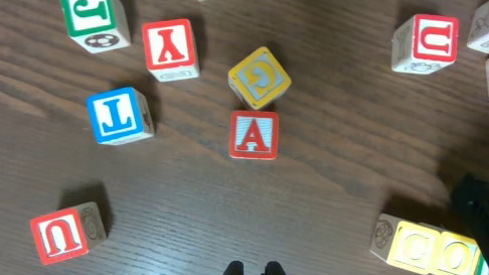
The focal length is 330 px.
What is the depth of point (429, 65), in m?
0.222
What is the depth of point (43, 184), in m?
0.231
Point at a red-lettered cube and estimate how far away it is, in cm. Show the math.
Location: (167, 34)
Opposite edges: (146, 54), (196, 47)
Span in pixels = √((196 − 146)² + (54 − 47)²) = 50 px
Real span ≈ 3.1 cm
Depth = focal length × real span ÷ span in pixels = 330 × 3.1 ÷ 50 = 20.5 cm
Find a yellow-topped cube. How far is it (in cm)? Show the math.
Location: (260, 79)
Opposite edges: (237, 96), (280, 64)
Span in pixels = √((280 − 237)² + (96 − 64)²) = 54 px
Real span ≈ 3.4 cm
Depth = focal length × real span ÷ span in pixels = 330 × 3.4 ÷ 54 = 20.8 cm
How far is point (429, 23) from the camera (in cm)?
21.2
